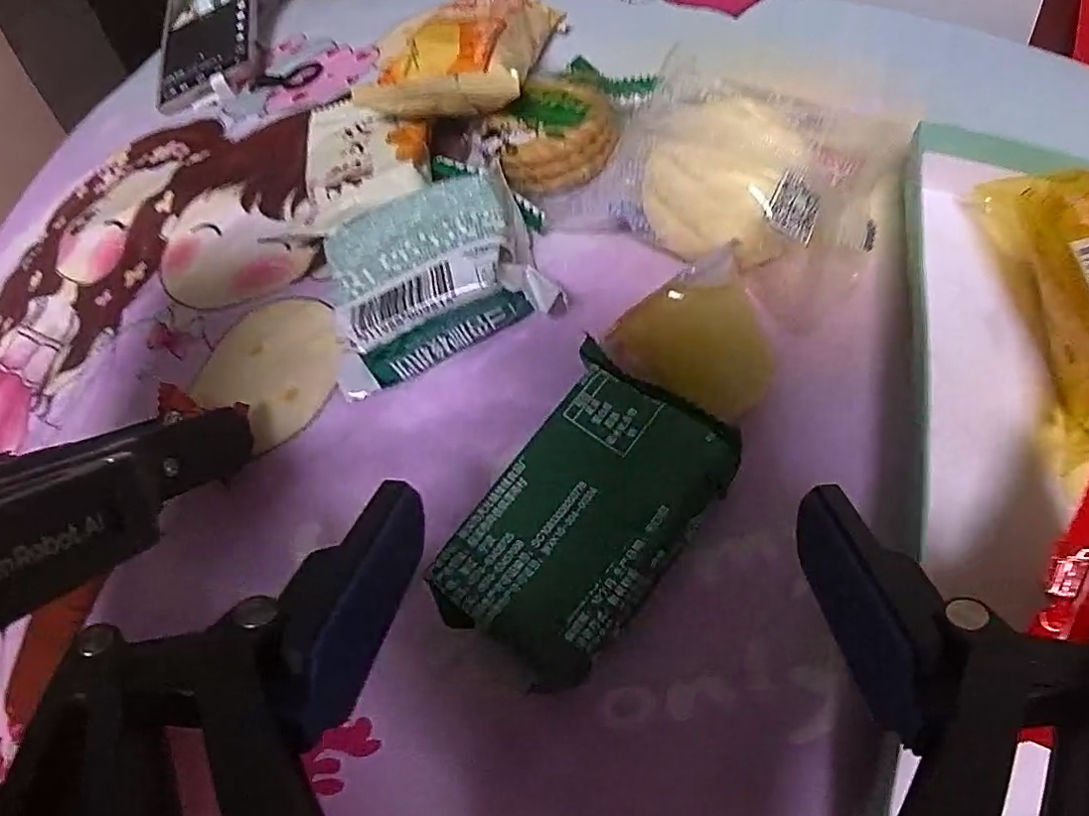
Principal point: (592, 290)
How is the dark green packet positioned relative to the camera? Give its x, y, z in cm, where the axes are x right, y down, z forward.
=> -0.5, 4.5, 13.1
